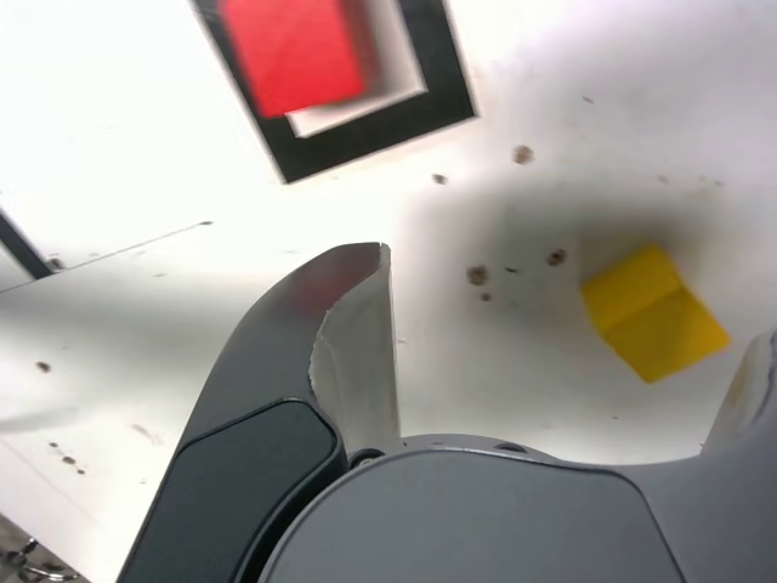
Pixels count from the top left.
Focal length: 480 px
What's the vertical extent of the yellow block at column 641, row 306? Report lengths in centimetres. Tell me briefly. I'd say 4.1 cm.
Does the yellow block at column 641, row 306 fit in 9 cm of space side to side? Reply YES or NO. YES
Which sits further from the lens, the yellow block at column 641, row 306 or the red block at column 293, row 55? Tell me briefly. The yellow block is the more distant one.
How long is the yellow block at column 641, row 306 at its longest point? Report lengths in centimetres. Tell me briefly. It's 5.4 cm long.
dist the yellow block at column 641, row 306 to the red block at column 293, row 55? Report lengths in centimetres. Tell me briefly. They're about 16.8 cm apart.
